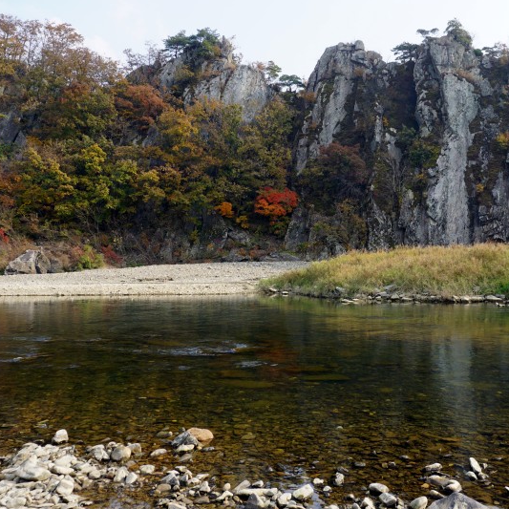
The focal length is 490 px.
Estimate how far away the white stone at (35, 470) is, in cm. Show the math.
Edge pixels: (15, 473), (51, 473)
Real span ≈ 31.9 cm
Span in the image = 51 − 15 = 36 px
Depth = focal length × real span / span in the image = 490 × 31.9 / 36 = 434.2 cm
